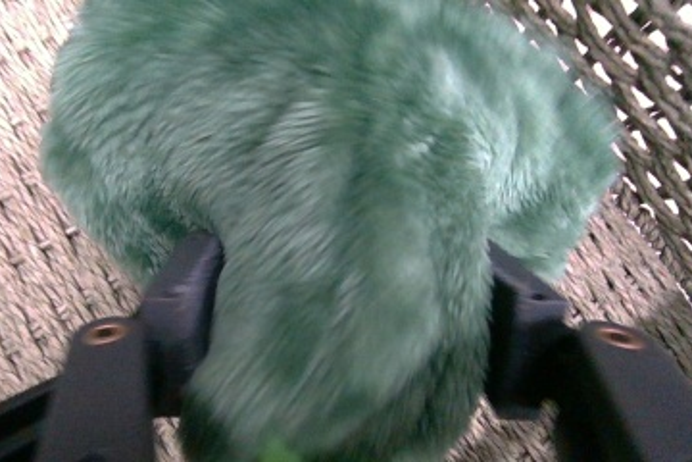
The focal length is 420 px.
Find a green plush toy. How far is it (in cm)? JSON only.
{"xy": [341, 193], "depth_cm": 8.4}
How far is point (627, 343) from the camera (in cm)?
6.8
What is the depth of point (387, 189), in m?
0.083
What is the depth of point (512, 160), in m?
0.106
